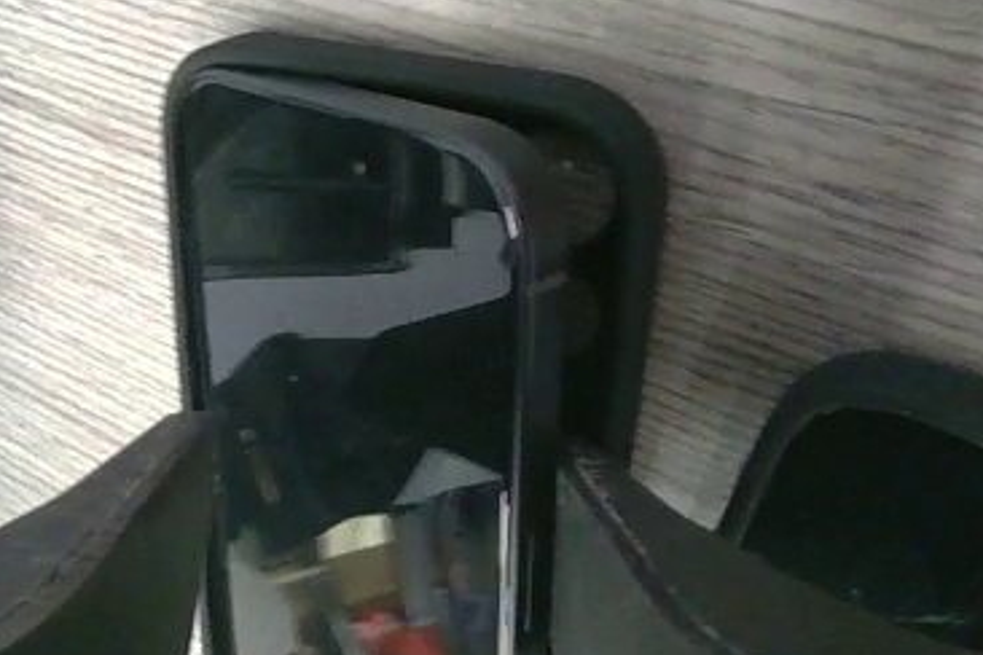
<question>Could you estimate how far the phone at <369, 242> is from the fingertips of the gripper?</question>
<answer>roughly 3.1 cm</answer>
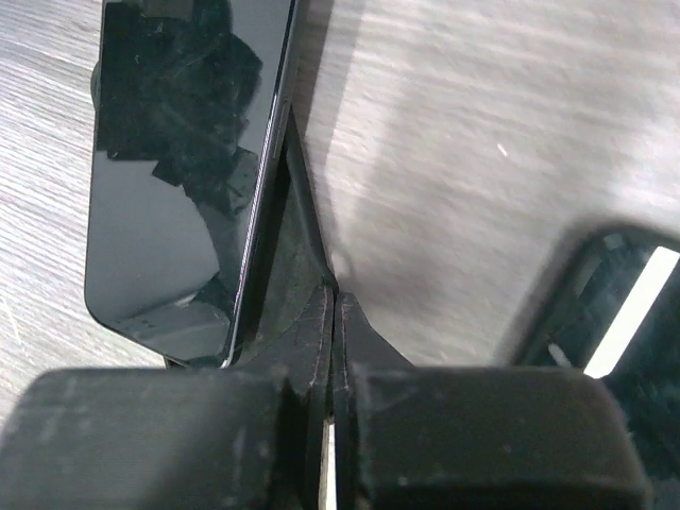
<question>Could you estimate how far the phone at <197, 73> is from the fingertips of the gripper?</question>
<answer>roughly 8.9 cm</answer>
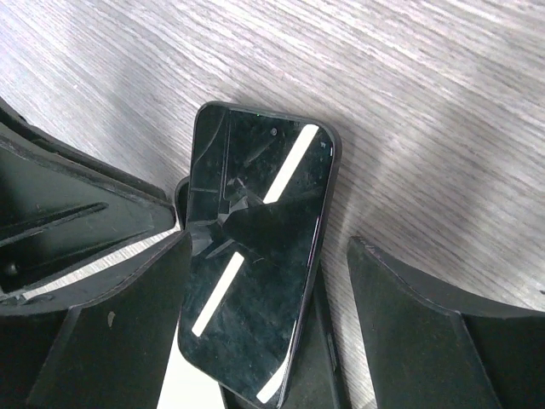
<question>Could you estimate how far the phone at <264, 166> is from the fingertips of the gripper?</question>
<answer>roughly 3.5 cm</answer>
